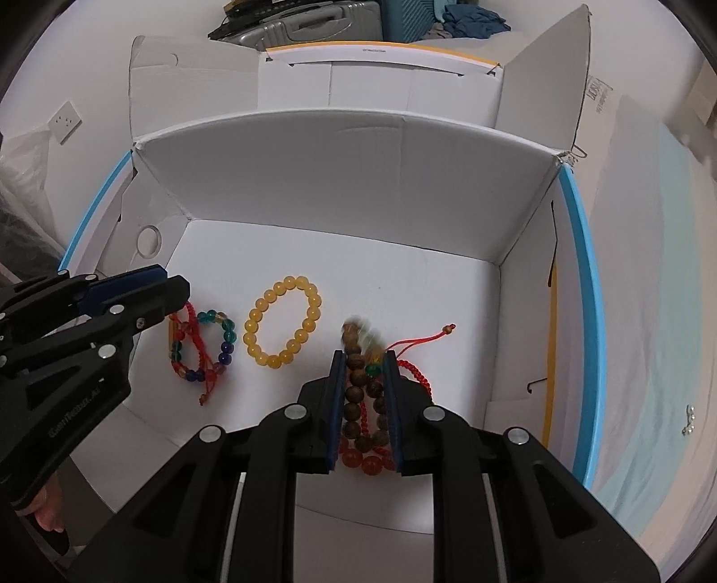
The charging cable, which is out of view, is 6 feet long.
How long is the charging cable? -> 6 feet
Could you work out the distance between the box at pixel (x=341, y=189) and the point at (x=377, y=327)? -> 10cm
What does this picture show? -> Black grippers reach into an open white cardboard box that holds several beaded bracelets, with a striped cloth surface to the right and a suitcase in the background.
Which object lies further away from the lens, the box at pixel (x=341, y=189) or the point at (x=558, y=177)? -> the box at pixel (x=341, y=189)
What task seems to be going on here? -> Picking up beaded bracelets
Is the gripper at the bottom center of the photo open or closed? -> Partly closed, around a beaded bracelet
